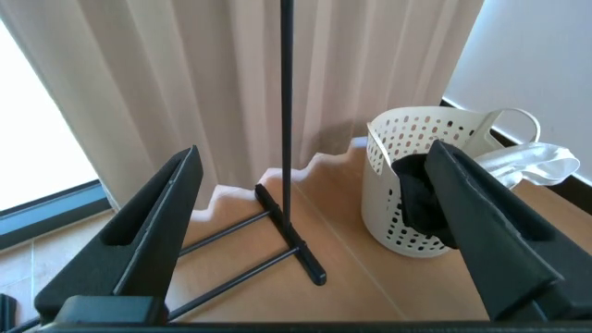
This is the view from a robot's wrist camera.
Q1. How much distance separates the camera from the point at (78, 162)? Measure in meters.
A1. about 0.973 m

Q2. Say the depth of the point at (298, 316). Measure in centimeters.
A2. about 79.3 cm

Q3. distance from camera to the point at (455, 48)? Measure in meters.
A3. about 1.196 m

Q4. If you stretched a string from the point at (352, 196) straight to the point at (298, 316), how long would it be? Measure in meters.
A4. about 0.469 m

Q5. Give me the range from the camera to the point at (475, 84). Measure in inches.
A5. about 48.6 in

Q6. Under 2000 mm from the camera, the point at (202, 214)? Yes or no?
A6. yes

